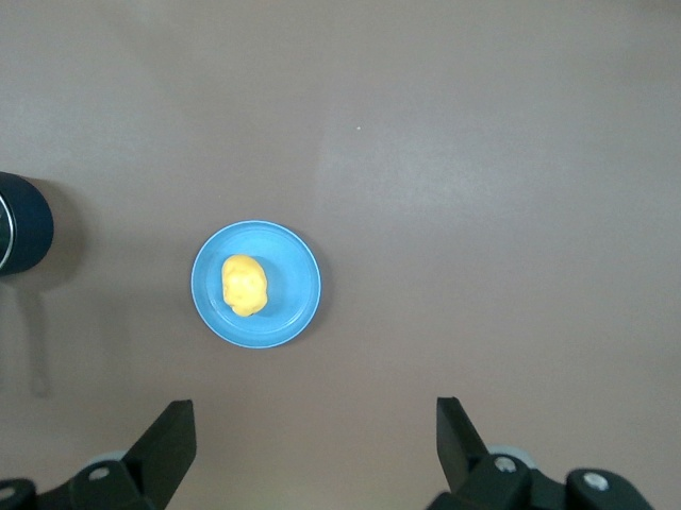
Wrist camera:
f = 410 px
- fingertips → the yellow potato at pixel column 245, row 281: 45 cm.
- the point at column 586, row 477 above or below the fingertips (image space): Below.
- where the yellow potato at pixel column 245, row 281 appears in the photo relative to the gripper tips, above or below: Above.
